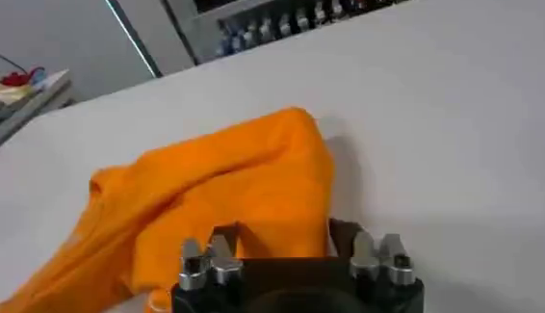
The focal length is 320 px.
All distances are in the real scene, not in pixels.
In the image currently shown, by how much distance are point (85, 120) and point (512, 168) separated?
2.239ft

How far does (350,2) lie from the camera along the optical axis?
1.211m

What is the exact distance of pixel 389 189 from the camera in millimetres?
248

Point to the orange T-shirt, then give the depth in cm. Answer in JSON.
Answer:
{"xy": [227, 192], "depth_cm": 25.8}

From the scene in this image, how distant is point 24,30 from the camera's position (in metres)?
2.067

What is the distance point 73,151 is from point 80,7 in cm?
181.6

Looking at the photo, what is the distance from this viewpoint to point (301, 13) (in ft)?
4.326

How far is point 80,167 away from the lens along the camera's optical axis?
19.23 inches

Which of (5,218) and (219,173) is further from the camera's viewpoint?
(5,218)

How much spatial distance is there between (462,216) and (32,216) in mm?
505

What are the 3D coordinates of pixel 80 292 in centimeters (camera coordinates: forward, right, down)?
(25.5, -15.4, 10.9)

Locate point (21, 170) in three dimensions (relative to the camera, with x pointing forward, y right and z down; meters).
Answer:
(0.562, -0.440, 0.026)

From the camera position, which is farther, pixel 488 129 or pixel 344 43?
pixel 344 43

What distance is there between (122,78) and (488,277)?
239.7 cm

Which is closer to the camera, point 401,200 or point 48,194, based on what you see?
point 401,200

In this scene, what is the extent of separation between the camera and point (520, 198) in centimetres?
20.4

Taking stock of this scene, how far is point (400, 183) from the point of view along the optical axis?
0.816ft

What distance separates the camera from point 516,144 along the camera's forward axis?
235mm
